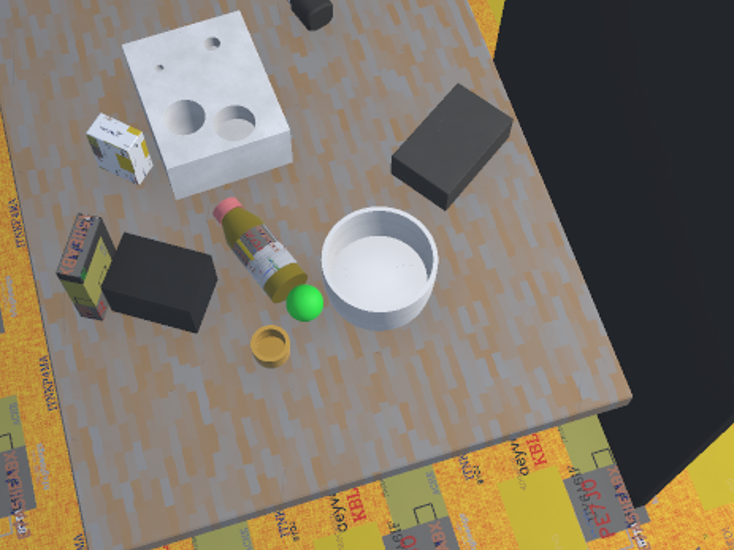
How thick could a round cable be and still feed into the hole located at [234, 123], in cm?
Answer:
4
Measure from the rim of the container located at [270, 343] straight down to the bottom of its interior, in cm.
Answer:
2
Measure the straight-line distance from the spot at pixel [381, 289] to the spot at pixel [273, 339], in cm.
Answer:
12
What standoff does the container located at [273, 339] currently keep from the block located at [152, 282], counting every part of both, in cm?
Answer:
6
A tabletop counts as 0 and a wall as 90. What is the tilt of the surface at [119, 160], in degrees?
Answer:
90
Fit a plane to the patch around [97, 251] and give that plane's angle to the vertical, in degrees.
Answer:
1
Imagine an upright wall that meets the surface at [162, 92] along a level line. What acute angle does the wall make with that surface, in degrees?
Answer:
90
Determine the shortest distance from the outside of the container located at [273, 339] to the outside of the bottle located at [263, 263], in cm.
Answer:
3
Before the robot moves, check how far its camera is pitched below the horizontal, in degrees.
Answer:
66
